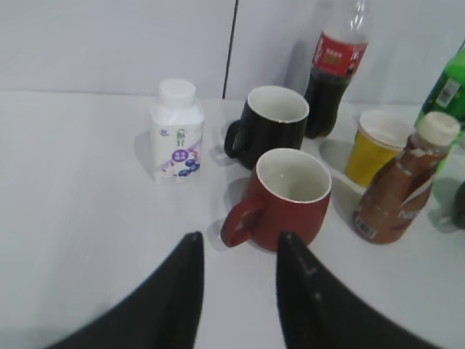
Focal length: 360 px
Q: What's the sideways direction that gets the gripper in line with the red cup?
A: right
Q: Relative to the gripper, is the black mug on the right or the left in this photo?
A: right
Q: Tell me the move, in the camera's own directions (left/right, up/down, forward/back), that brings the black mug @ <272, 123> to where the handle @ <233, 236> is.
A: left by 4.6 centimeters, down by 12.3 centimeters and back by 5.5 centimeters
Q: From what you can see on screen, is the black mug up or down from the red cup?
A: up
